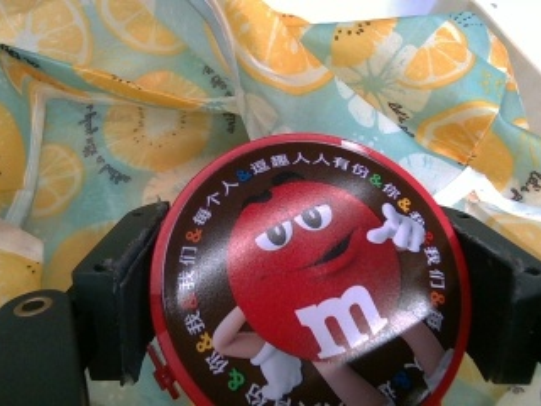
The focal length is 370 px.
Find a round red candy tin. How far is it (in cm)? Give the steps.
Position in the image: (310, 283)
Edges: (153, 269), (465, 269)
Size in the image = 465 - 153 = 312 px
Real size ≈ 5.7 cm
Depth = focal length · real size / size in the image = 370 · 5.7 / 312 = 6.8 cm
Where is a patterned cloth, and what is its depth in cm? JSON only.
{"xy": [78, 100], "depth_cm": 15.8}
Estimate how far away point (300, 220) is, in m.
0.067
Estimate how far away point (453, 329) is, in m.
0.064
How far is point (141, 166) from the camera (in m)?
0.156
